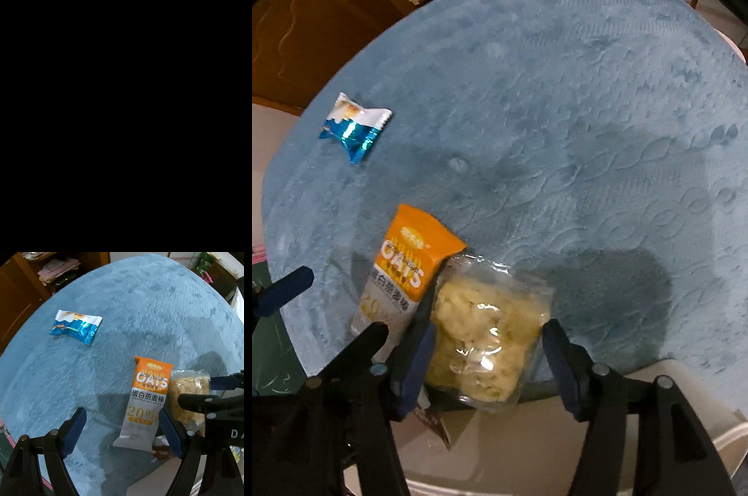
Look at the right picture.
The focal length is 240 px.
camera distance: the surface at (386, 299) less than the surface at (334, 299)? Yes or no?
Yes
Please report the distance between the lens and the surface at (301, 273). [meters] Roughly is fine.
The depth is 0.13 m.
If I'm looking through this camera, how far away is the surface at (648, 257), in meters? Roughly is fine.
Depth: 0.11 m.
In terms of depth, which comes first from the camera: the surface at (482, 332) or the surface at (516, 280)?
It looks like the surface at (482, 332) is nearer.
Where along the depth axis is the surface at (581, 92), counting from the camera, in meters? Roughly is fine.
Around 0.12 m.
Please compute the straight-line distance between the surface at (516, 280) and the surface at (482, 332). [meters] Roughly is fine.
About 0.04 m apart.
